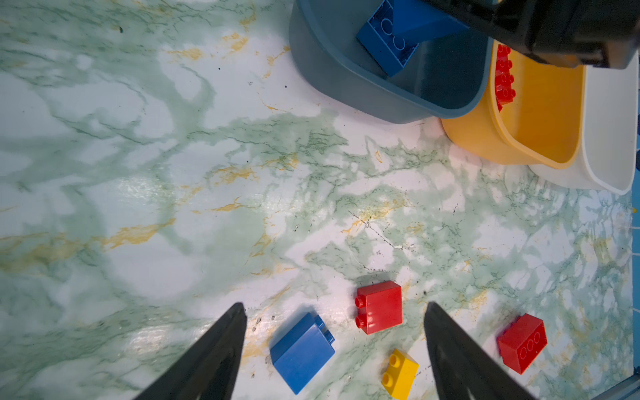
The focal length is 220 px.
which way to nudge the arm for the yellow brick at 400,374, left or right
right
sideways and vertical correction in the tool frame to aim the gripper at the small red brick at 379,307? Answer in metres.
0.042 right, 0.089 down
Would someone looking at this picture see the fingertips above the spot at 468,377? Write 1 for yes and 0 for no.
1
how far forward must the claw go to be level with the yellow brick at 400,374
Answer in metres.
0.048
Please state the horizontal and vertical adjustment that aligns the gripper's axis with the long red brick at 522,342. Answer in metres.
0.227 right, 0.190 down
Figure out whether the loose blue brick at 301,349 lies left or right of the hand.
left
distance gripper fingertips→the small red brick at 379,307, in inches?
4.7
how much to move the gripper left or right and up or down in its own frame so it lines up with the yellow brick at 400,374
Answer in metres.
0.062 right, 0.146 down
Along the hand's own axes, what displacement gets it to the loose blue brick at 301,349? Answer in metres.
0.023 left, 0.090 down, 0.038 forward
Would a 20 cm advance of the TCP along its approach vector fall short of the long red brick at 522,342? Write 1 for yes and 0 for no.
0
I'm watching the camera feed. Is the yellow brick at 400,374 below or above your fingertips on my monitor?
below
